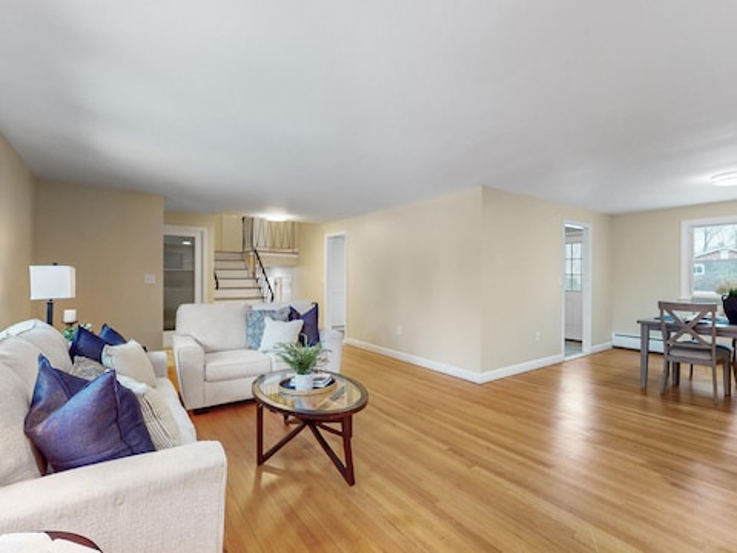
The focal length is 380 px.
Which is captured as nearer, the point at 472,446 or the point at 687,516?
the point at 687,516

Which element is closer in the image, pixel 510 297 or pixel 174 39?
pixel 174 39

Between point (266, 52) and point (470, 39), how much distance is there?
945mm

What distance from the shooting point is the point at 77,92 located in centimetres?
235

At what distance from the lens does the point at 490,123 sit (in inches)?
102

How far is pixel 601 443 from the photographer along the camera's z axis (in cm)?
272

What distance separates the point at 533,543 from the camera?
1745 mm

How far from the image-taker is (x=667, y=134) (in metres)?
2.66

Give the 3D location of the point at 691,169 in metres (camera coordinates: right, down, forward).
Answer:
(3.11, -1.03, 3.48)

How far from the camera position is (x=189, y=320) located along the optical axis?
3983mm

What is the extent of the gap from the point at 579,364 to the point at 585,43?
4.57 meters

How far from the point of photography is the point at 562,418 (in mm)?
3208

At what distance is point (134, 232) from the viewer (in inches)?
200

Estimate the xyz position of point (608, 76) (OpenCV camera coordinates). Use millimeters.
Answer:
(1257, -1045, 1917)

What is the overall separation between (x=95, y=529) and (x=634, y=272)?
7015 mm

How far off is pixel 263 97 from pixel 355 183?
2.08 m

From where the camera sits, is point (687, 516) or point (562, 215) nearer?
point (687, 516)

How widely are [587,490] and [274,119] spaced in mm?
3007

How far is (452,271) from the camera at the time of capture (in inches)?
186

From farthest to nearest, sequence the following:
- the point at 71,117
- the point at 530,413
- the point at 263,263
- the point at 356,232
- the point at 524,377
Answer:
1. the point at 263,263
2. the point at 356,232
3. the point at 524,377
4. the point at 530,413
5. the point at 71,117

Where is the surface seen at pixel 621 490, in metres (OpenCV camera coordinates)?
(1.46, 1.23, 2.12)

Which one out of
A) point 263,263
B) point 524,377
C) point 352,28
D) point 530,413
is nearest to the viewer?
point 352,28

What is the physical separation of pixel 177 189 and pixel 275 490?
391cm
